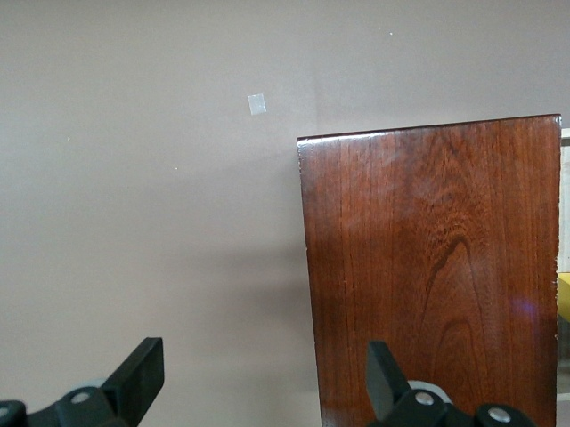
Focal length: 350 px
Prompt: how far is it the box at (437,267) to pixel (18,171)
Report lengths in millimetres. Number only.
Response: 652

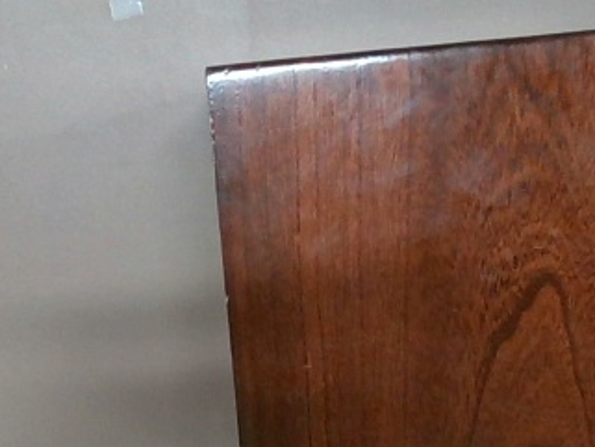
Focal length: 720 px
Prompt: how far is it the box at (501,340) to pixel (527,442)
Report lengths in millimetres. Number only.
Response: 56

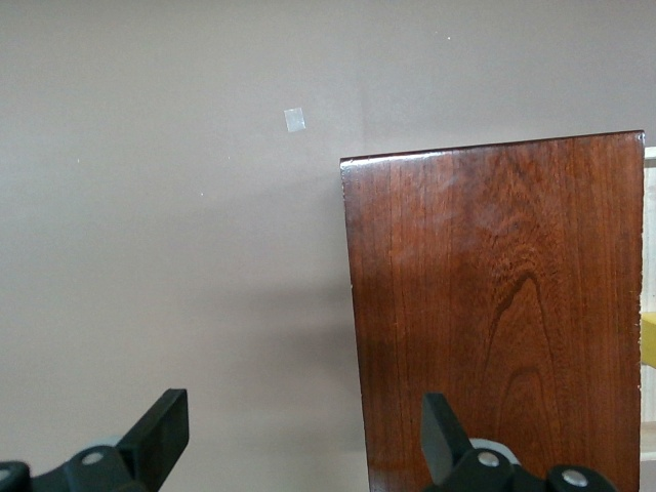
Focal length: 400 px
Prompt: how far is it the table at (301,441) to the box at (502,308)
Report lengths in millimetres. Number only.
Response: 403

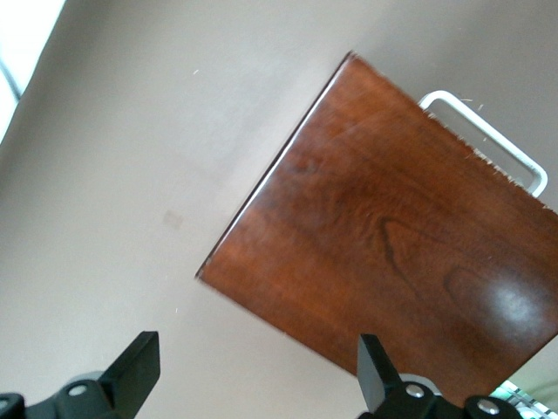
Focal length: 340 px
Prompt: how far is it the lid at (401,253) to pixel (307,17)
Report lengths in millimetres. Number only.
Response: 346

